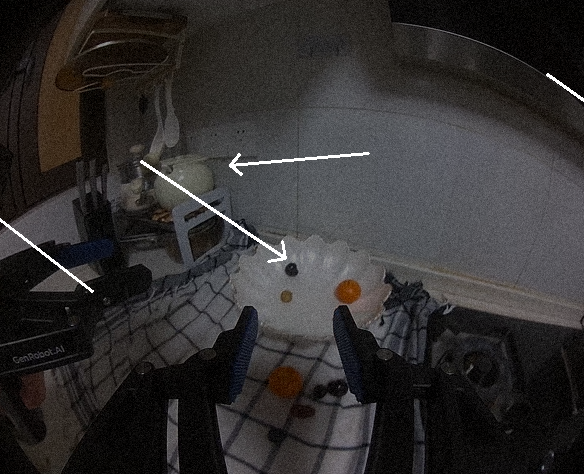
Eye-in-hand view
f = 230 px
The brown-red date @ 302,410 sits 0.23m from the camera.
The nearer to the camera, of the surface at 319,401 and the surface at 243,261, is the surface at 319,401.
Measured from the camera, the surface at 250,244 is 0.57m away.
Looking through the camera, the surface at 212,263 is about 0.50m away.
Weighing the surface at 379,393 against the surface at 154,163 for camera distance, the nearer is the surface at 379,393.
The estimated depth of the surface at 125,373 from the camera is 0.25m.
